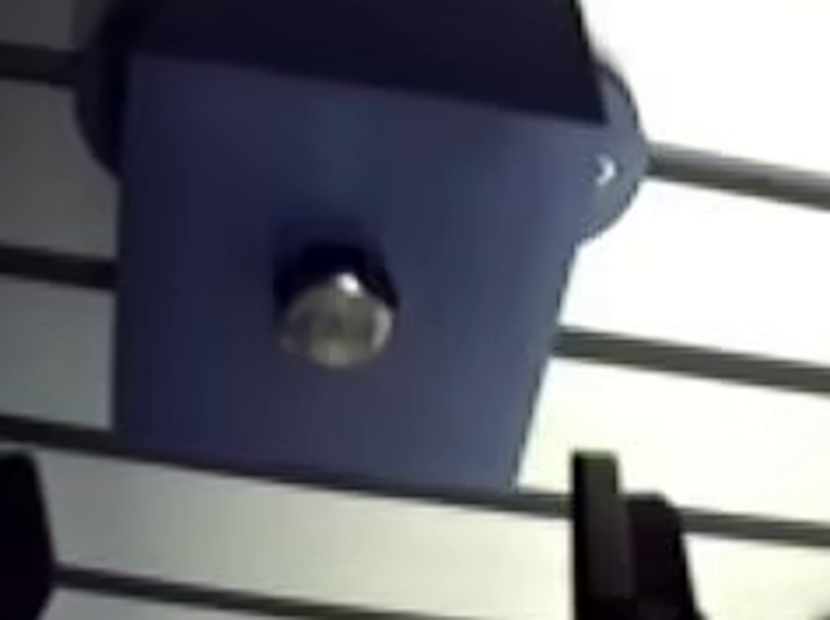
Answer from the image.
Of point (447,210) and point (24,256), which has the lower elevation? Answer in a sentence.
Point (24,256) is lower.
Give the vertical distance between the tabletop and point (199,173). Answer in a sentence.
Its height is 7.0 cm.
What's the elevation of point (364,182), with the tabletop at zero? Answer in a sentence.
It's 7.0 cm up.
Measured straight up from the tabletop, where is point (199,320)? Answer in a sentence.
Its height is 7.1 cm.
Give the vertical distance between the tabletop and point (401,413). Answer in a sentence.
It's 7.1 cm up.
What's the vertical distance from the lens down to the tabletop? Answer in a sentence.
It's 25.6 cm up.
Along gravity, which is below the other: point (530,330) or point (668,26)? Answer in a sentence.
Point (668,26) is lower.
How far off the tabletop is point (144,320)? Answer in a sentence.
Its height is 7.1 cm.
